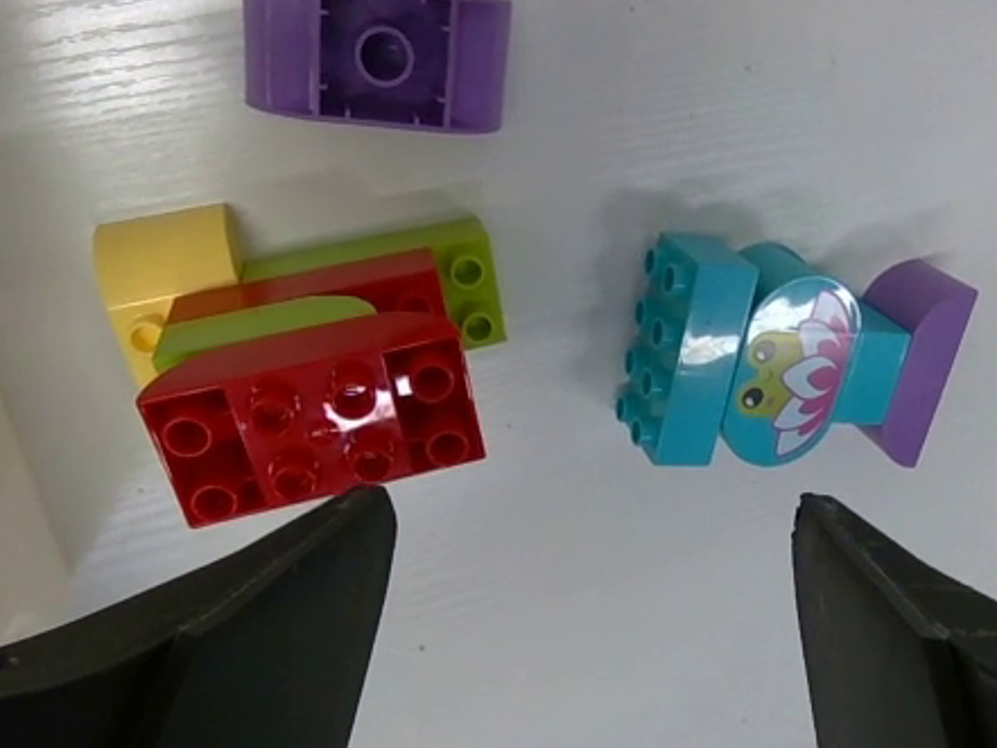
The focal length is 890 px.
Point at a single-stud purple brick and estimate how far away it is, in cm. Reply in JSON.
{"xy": [342, 48], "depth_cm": 20.2}
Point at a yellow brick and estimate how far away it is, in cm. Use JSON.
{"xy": [152, 258], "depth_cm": 21.6}
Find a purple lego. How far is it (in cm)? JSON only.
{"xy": [916, 292], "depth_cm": 28.4}
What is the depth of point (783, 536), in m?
0.34
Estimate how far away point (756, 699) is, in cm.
37.7
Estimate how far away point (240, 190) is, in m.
0.23
